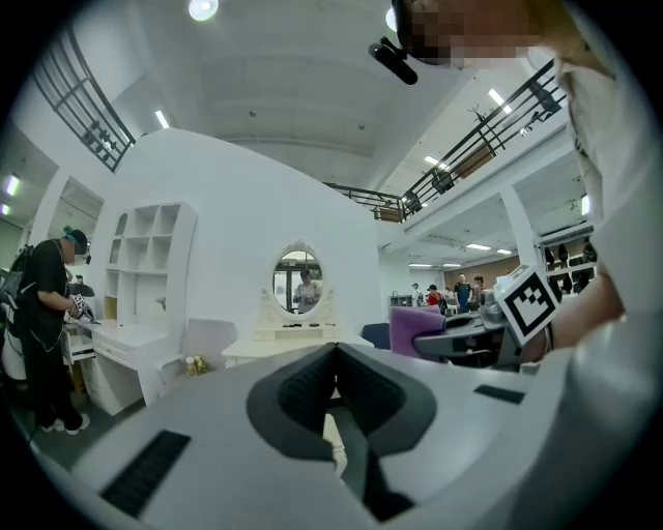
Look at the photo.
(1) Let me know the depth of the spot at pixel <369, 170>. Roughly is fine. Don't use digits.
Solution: Four hundred ninety-seven centimetres.
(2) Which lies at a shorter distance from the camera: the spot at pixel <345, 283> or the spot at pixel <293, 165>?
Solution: The spot at pixel <345, 283>.
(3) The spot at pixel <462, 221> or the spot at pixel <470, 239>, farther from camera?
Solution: The spot at pixel <470, 239>.
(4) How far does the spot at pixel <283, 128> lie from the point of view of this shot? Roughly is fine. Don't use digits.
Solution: Three hundred forty-four centimetres.
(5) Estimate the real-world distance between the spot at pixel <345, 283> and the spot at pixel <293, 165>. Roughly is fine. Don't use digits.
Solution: Five hundred one centimetres.
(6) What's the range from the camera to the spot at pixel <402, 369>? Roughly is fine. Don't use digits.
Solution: Seven centimetres.
